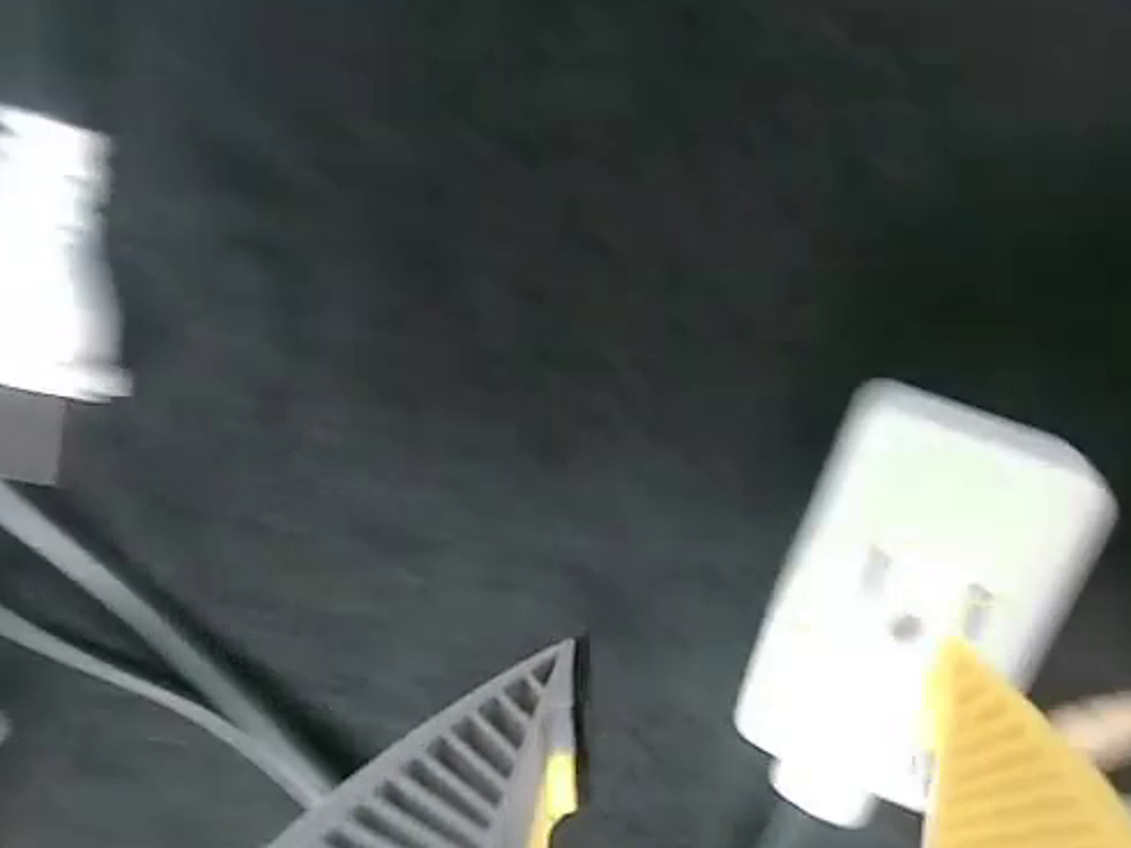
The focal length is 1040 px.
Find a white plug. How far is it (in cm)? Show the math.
Pixel: (28, 270)
Opposite edges: (28, 111), (28, 390)
Size in pixels = 390 − 111 = 279 px
Actual size ≈ 4.0 cm
Depth = focal length × actual size / size in pixels = 1040 × 4.0 / 279 = 14.9 cm
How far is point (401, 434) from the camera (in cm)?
15.1
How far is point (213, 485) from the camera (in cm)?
15.9
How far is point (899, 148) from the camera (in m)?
0.128
